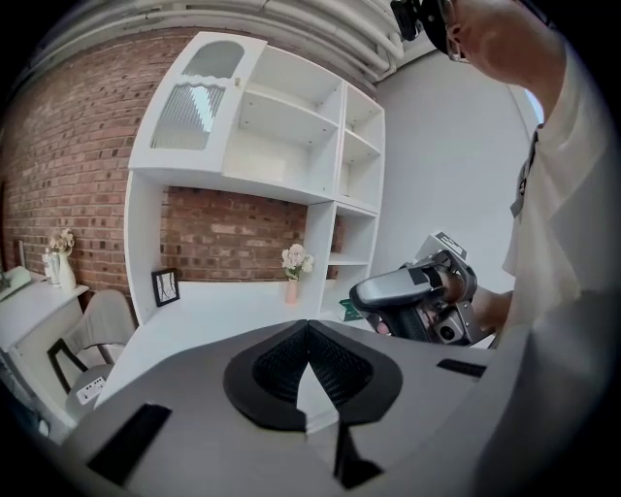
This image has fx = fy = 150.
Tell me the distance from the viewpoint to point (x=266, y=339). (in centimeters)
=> approximately 7.6cm
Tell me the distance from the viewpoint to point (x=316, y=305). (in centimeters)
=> approximately 64.5cm
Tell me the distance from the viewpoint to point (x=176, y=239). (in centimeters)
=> approximately 55.9cm
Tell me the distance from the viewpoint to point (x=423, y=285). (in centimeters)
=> approximately 12.2cm
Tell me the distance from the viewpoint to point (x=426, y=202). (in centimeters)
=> approximately 75.2cm
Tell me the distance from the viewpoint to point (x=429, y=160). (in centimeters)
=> approximately 70.8cm
